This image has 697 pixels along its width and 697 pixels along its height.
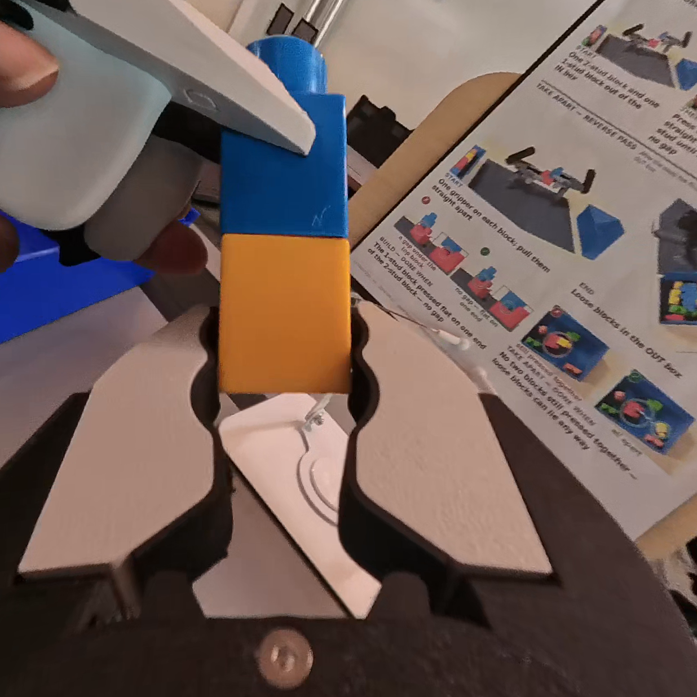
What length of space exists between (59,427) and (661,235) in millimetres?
388

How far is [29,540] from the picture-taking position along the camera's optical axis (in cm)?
5.9

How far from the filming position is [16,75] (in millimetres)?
79

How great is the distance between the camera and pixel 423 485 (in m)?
0.08

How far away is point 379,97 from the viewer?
4.62m

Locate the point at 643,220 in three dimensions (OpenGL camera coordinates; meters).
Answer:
(0.199, 0.090, -0.350)

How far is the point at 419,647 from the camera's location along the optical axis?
53 millimetres

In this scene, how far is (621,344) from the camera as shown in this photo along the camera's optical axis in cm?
34.4

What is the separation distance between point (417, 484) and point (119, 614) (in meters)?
0.05

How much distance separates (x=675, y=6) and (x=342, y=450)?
1.497ft

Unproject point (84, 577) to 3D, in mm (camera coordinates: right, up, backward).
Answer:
(-36, -31, -57)

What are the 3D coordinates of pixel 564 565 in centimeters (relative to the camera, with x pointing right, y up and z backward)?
(2.8, -3.0, -6.8)

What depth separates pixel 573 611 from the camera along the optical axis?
0.207ft

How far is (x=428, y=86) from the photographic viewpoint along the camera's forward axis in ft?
14.49

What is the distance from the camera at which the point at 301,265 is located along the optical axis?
106 millimetres
